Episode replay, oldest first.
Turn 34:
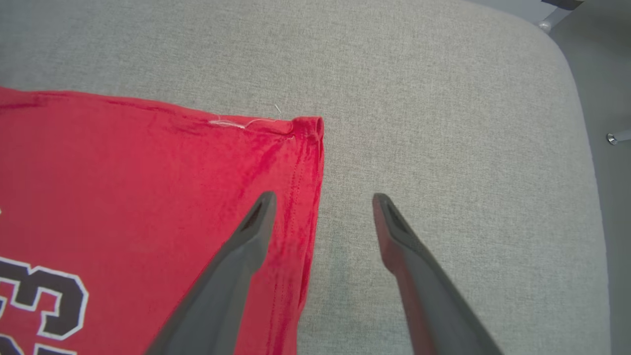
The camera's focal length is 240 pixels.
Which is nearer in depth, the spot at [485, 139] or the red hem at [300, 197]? The red hem at [300, 197]
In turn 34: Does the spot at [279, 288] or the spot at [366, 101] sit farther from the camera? The spot at [366, 101]
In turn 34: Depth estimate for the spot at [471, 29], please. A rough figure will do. 25 centimetres
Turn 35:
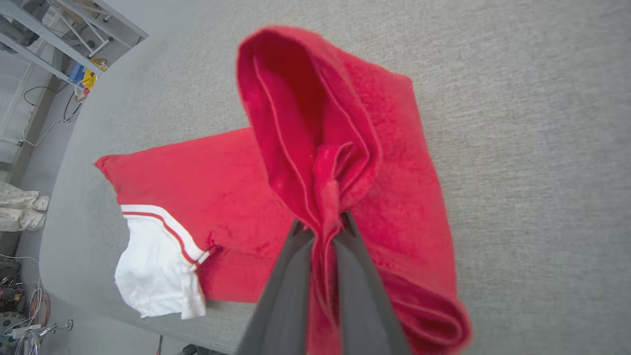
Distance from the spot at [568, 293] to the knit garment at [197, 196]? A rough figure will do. 26 centimetres
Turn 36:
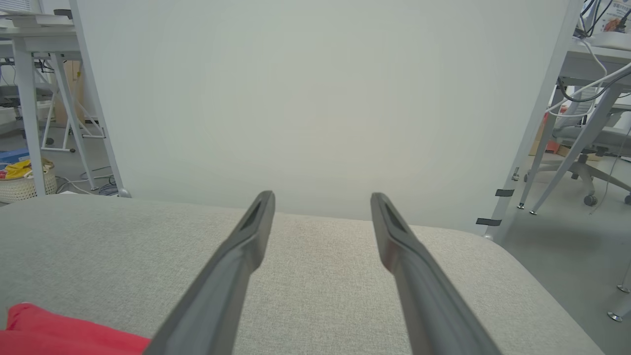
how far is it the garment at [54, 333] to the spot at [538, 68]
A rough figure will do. 91 centimetres
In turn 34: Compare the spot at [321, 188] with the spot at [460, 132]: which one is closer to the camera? The spot at [321, 188]
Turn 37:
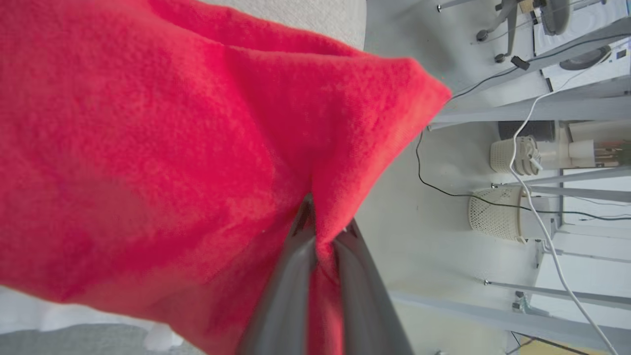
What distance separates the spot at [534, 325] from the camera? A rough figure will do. 62 centimetres
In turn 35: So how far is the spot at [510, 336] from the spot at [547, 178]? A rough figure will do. 9 centimetres
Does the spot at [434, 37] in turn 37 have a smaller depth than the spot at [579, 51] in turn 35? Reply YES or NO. NO
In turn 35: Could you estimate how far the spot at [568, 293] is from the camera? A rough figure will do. 11 centimetres
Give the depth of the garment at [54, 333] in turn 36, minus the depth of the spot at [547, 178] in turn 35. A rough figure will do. 11 centimetres
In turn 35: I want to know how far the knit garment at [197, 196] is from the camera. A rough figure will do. 22 centimetres
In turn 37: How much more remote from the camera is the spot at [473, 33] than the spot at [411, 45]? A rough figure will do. 41 centimetres
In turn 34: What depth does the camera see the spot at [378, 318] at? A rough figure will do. 17 centimetres
